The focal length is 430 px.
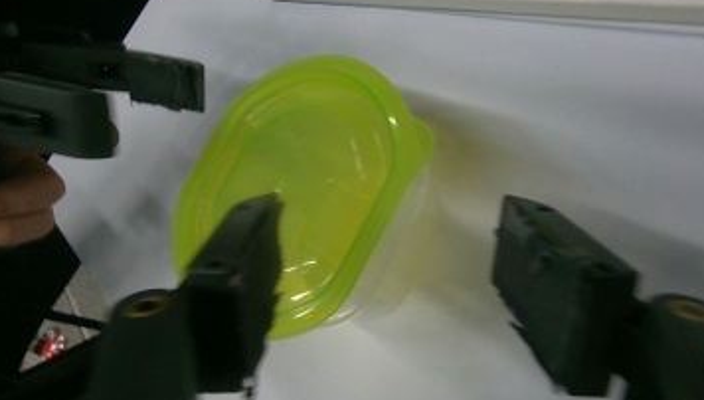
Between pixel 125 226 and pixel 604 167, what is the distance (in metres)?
0.308

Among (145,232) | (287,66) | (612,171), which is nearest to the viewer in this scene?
(612,171)

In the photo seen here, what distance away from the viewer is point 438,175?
0.188 meters

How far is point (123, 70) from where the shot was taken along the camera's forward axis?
0.208 meters

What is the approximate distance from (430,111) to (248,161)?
0.088 m

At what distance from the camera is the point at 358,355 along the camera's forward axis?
17.7 cm

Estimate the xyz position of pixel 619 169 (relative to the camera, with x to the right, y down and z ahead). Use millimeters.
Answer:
(93, -11, 150)

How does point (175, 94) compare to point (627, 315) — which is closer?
point (627, 315)

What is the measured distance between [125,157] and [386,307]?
11.19 inches

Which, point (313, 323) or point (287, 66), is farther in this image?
point (287, 66)

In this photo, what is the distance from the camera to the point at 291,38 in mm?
288

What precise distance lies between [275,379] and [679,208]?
17.0 cm

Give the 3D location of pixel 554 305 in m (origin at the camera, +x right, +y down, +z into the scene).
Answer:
(0.037, 0.019, 0.079)

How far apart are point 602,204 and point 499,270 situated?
2.60 inches

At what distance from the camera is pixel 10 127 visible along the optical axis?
0.457ft

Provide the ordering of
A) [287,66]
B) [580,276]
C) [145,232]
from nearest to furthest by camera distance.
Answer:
[580,276], [287,66], [145,232]

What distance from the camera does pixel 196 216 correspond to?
6.83 inches

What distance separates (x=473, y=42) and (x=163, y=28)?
331mm

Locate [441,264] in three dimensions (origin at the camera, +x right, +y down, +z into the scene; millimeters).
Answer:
(36, 26, 172)

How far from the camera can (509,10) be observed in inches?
7.60

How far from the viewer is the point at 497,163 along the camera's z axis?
175 millimetres

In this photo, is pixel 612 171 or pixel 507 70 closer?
pixel 612 171

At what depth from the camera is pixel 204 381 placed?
74 mm
